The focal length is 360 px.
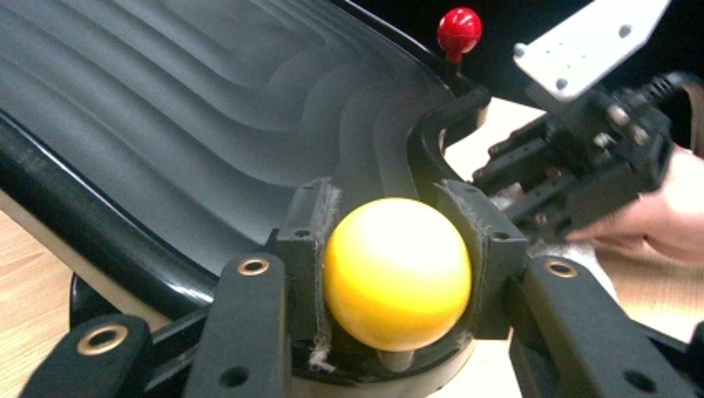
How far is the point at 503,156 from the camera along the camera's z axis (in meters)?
0.239

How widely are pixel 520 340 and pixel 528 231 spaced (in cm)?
15.4

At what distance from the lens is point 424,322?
7.4cm

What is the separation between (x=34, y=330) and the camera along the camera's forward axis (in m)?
0.211

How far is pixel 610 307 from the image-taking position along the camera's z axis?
61 millimetres

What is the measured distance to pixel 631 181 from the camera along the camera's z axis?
0.180m

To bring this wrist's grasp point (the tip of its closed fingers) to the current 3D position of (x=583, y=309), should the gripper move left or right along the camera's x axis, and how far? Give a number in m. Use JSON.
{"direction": "right", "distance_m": 0.029}

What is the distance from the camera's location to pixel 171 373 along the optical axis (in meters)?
0.062

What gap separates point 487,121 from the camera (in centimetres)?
48.5

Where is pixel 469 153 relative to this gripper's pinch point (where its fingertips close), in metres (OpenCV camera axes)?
(0.123, -0.060, 0.295)

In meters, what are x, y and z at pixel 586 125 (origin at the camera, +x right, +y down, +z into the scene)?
(0.115, -0.037, 0.175)

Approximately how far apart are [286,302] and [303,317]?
1.5 centimetres

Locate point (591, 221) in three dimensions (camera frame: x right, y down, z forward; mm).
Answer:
(130, 12, 194)

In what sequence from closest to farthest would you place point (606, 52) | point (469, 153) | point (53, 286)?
point (606, 52)
point (53, 286)
point (469, 153)

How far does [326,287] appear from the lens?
8.2cm

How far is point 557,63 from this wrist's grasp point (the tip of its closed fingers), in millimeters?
131

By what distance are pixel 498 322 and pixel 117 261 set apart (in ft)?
0.301

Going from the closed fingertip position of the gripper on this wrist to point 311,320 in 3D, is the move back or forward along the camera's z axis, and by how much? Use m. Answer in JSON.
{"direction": "back", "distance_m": 0.035}

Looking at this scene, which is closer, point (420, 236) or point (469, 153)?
point (420, 236)

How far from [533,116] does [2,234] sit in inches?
23.26

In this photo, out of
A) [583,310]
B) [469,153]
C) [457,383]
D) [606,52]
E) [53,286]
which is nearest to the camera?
[583,310]

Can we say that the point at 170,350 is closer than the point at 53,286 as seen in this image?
Yes

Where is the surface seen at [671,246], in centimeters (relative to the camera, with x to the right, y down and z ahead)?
(19.3, 2.8, 21.7)

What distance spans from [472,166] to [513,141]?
150 mm

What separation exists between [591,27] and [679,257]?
6.25 inches

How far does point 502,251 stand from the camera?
3.00 inches
